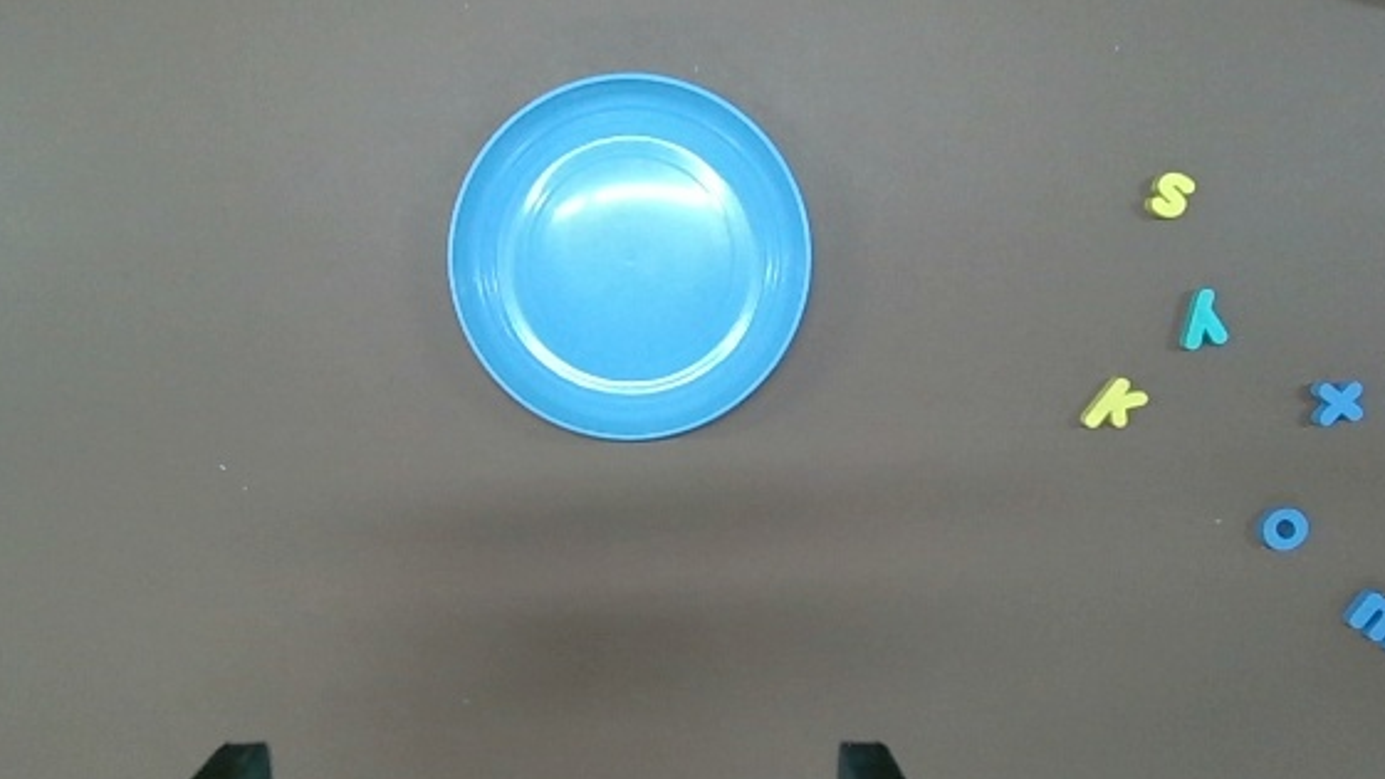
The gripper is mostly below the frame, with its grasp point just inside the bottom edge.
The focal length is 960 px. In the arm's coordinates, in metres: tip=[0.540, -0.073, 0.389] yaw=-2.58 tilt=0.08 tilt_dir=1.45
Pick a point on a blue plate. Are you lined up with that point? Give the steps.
Blue plate: at (629, 223)
Spot straight below the gripper: (634, 411)
Error right in the image ≈ -0.002 m
Error up in the image ≈ 0.104 m
Image right, in the arm's axes = (cos(yaw), sin(yaw)) = (cos(-2.58), sin(-2.58)) = (-0.846, -0.533)
Image up, in the arm's axes = (-sin(yaw), cos(yaw)) = (0.533, -0.846)
Move = error right * image right + error up * image up = -0.002 * (-0.846, -0.533) + 0.104 * (0.533, -0.846) = (0.057, -0.087) m
New position = tip + move = (0.540, -0.073) + (0.057, -0.087) = (0.597, -0.160) m
Length of the move = sqrt(0.057^2 + (-0.087)^2) = 0.104 m
Lined up (within 0.02 m)? 0.104 >= 0.02, so no
